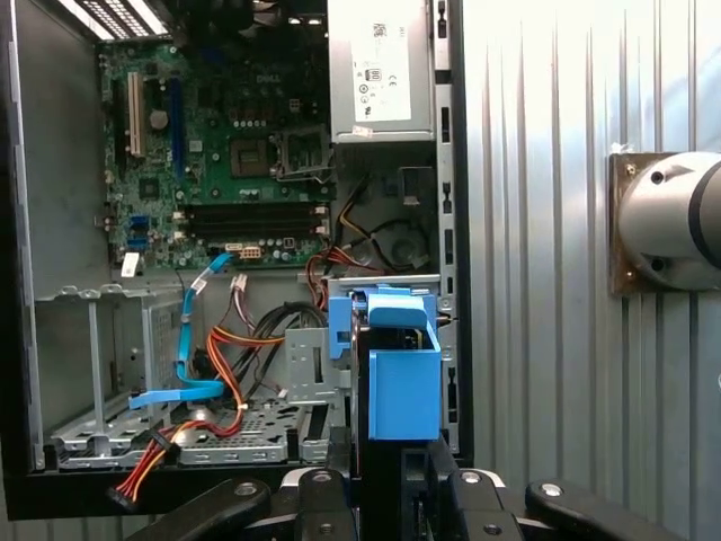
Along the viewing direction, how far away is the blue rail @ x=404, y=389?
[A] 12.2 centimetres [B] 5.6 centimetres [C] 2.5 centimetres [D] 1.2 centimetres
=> A
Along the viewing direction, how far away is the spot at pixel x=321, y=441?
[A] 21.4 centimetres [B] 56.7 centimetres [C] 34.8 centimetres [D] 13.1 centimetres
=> C
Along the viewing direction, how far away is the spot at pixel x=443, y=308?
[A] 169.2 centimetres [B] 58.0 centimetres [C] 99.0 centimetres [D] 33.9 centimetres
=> D
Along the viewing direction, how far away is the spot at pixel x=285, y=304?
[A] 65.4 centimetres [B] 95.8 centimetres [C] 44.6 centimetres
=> C
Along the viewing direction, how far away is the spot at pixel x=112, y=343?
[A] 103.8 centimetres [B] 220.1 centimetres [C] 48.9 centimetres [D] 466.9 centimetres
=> C
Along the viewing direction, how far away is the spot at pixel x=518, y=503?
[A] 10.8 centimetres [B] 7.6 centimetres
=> A
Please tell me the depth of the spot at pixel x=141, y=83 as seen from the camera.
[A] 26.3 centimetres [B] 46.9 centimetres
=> B
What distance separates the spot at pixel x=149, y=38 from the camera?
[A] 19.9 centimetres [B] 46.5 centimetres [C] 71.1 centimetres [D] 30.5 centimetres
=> B
